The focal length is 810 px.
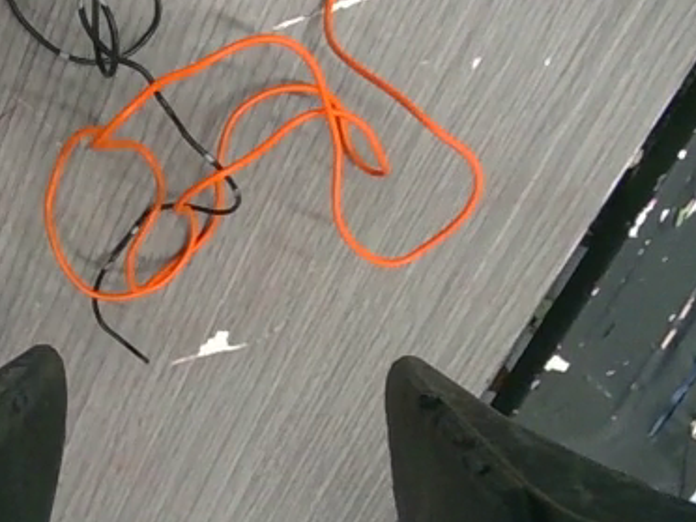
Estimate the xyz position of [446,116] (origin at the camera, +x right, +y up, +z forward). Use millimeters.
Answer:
(28, 42, 243)

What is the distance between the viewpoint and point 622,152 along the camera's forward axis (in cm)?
27.1

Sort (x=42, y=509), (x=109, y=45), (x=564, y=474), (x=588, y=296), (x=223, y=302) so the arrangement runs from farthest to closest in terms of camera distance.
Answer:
(x=588, y=296) → (x=223, y=302) → (x=109, y=45) → (x=42, y=509) → (x=564, y=474)

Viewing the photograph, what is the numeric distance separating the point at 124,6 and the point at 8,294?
0.086m

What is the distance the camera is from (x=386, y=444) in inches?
11.40

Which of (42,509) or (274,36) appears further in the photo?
(274,36)

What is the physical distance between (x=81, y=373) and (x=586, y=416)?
186 mm

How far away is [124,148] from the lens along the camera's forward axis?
0.214 metres

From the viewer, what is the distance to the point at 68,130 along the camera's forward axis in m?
0.206

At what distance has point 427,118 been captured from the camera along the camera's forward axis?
0.793 feet

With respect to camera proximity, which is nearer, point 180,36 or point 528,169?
point 180,36

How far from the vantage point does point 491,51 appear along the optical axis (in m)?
0.240

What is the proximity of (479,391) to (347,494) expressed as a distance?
0.197ft

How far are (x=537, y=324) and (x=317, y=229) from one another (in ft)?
0.303

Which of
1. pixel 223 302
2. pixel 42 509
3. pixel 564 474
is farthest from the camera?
pixel 223 302

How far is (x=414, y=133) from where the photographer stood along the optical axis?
24.2 cm

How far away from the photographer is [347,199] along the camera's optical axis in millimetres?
243

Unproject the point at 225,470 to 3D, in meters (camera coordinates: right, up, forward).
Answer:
(-0.042, -0.071, 0.270)

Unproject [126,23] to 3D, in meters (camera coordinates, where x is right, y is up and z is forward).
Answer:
(-0.057, 0.061, 0.201)

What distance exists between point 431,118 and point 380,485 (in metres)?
0.135

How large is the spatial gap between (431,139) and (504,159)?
2.6 centimetres

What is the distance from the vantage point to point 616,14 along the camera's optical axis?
0.249m

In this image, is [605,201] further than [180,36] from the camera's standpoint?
Yes
